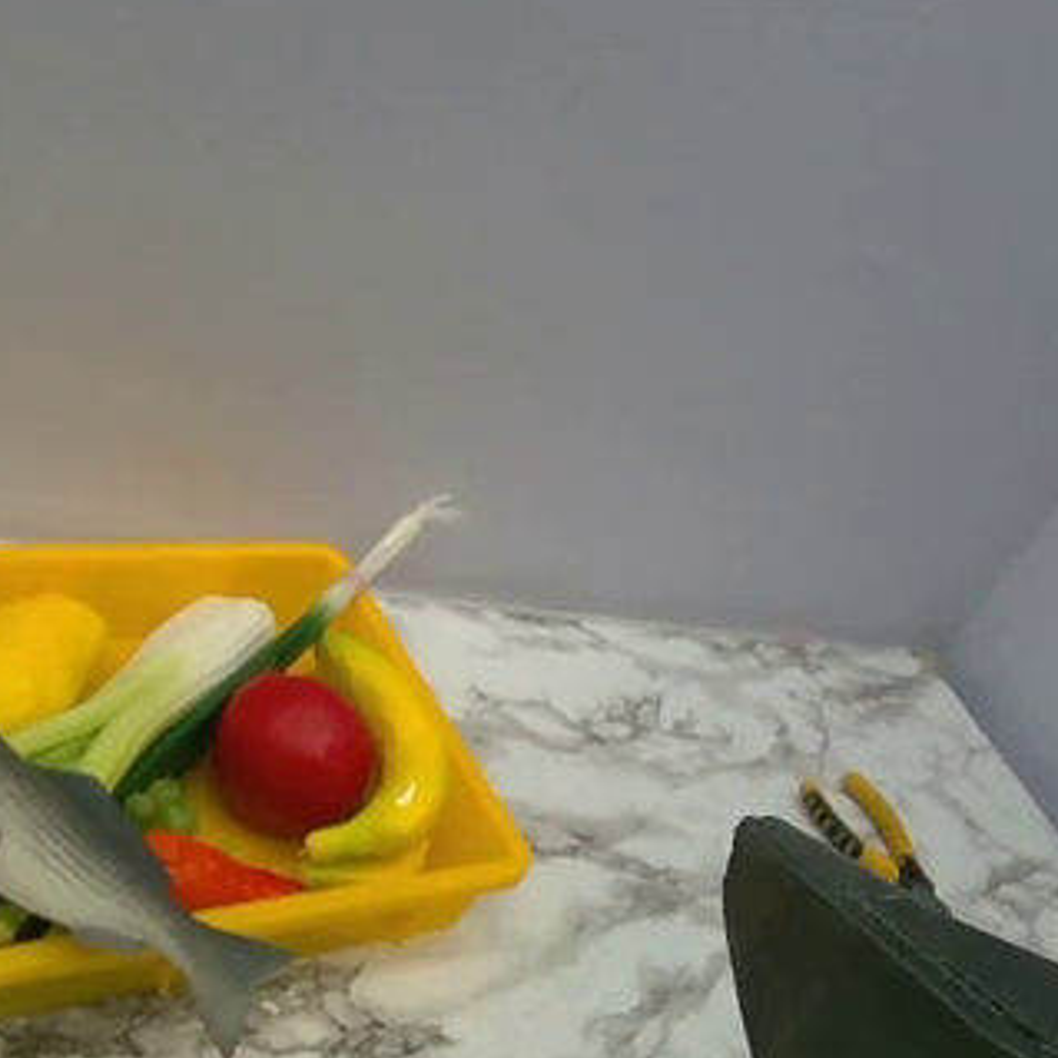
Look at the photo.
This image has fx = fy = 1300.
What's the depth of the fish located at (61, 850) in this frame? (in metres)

Roughly 0.497 m.

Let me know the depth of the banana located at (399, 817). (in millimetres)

Estimated at 611 mm.

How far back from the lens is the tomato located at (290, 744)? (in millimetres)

That's 621 mm.

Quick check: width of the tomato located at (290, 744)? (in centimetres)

About 7.9 cm across.

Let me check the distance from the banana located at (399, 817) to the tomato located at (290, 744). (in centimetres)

I get 6.3 cm.

